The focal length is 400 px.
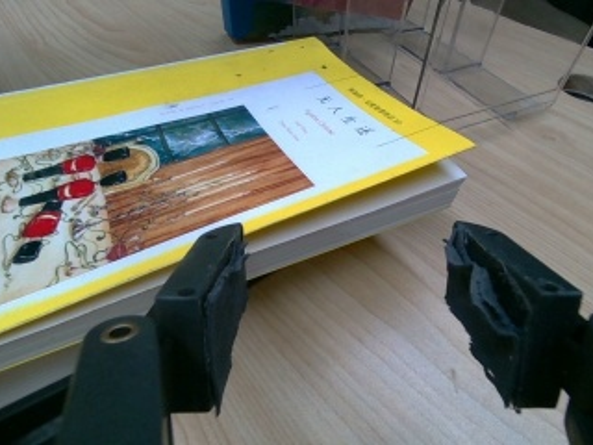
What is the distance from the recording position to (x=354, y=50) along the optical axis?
0.294 meters

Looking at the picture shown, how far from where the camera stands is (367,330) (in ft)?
0.585

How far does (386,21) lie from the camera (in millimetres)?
274

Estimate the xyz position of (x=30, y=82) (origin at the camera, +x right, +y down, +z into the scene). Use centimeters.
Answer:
(-20.5, -10.8, 31.9)

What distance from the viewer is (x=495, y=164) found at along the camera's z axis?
257mm

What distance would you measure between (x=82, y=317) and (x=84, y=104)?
119mm

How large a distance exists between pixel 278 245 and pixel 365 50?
20.7cm

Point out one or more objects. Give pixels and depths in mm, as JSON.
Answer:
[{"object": "yellow book", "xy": [154, 158], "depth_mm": 172}]

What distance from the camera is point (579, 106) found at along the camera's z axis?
306 mm

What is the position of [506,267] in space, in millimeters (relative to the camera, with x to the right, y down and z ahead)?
(41, 9, 76)

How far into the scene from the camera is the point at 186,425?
153 millimetres

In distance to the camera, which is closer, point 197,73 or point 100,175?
point 100,175

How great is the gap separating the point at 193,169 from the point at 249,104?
0.174 feet

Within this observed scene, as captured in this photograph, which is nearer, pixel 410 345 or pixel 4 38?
pixel 410 345

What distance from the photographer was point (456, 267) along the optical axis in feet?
0.299

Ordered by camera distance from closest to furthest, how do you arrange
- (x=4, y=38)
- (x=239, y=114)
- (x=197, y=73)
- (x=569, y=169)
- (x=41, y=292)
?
(x=41, y=292)
(x=239, y=114)
(x=197, y=73)
(x=569, y=169)
(x=4, y=38)

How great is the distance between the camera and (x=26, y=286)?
0.128 meters

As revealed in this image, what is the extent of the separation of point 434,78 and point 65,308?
313 mm
